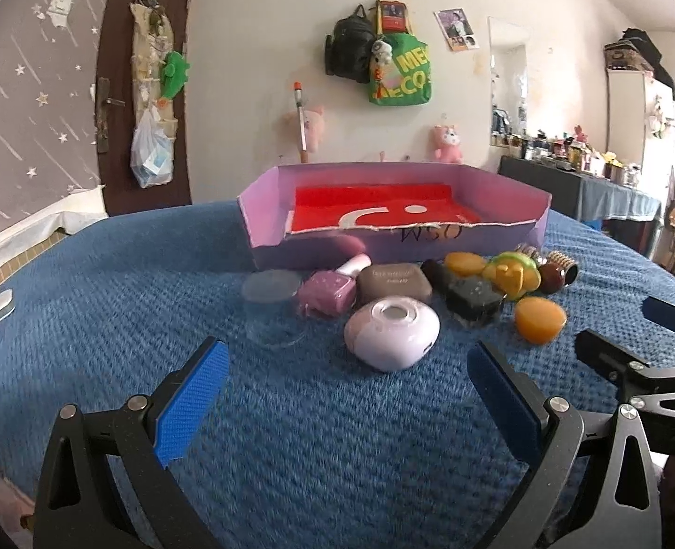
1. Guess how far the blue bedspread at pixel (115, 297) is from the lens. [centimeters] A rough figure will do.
21 centimeters
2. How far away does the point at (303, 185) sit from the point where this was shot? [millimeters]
422 millimeters
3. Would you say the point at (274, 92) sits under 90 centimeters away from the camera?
nope
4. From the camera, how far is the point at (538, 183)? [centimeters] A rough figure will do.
115 centimeters
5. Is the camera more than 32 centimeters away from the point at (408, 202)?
yep
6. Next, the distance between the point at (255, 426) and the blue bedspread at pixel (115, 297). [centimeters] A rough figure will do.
19 centimeters
